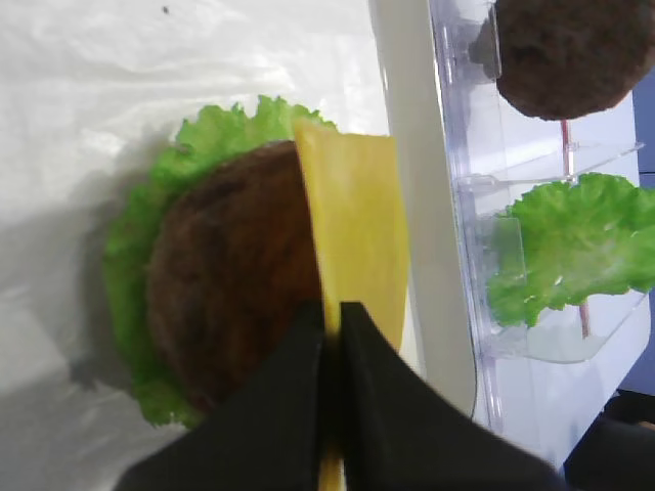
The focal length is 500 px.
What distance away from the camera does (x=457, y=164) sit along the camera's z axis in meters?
0.29

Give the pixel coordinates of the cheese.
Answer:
(353, 215)

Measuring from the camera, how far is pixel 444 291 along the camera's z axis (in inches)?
9.88

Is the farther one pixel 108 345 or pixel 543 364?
pixel 543 364

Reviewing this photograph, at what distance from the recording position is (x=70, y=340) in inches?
5.76

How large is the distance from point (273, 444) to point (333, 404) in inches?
1.71

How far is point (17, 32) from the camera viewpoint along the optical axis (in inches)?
5.47

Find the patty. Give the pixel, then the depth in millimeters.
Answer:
(230,277), 132 millimeters

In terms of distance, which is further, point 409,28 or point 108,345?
point 409,28

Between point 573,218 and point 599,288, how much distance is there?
49 mm

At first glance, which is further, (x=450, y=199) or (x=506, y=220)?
(x=506, y=220)

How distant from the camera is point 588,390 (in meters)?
0.43

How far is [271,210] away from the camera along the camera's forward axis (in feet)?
0.46

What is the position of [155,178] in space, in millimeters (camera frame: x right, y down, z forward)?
(-49, -12, 141)

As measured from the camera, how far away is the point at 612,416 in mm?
459

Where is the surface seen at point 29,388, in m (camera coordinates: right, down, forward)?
(-0.082, 0.046, 0.139)

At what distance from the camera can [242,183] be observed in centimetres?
13.8

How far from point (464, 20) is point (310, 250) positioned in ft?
0.69

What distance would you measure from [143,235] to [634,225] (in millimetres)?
259
